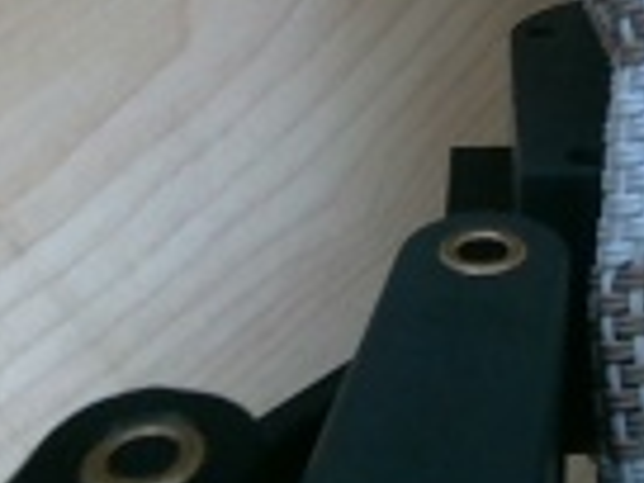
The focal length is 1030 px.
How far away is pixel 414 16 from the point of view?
0.25 metres

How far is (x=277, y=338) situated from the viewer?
223mm

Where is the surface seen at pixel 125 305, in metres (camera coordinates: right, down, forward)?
(-0.039, 0.013, 0.231)

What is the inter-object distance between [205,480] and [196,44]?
0.20 metres

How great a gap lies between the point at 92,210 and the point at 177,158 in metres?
0.02

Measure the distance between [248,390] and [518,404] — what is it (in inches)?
6.29

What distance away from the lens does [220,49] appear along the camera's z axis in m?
0.25

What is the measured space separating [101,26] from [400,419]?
20.9cm

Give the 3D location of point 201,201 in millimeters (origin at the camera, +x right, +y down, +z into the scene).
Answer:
(-25, -9, 237)

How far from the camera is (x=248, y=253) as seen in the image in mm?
231

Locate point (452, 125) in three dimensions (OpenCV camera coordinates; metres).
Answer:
(0.030, -0.027, 0.235)

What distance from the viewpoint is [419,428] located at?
0.06 meters

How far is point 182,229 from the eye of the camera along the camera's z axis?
0.23 m

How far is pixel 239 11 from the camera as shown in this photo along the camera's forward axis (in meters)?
0.25

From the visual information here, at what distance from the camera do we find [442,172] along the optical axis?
0.757 feet

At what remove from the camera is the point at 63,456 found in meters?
0.07
